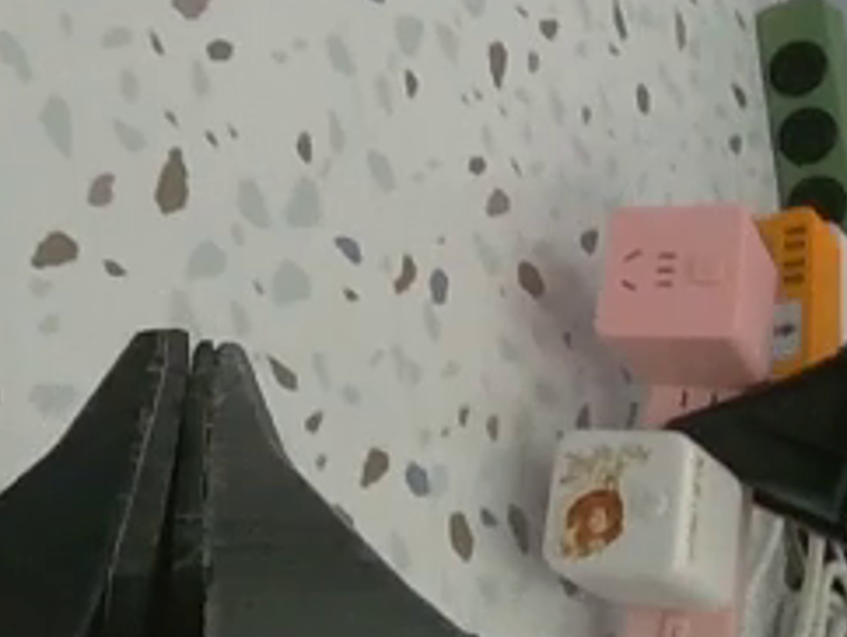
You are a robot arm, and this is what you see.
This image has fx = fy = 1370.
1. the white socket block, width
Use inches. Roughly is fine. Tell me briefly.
Close to 3 in.
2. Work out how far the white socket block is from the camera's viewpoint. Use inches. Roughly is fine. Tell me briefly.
Roughly 20 in from the viewpoint.
